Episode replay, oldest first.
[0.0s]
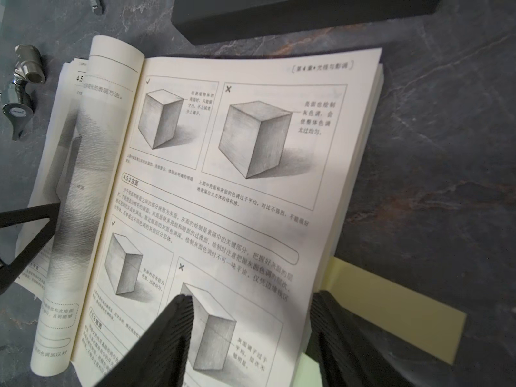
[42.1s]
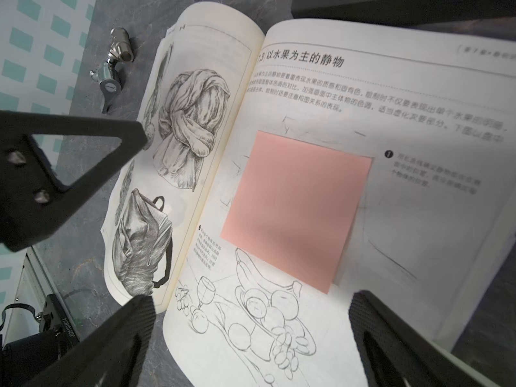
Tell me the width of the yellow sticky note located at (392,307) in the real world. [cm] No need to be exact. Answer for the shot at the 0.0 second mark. 2
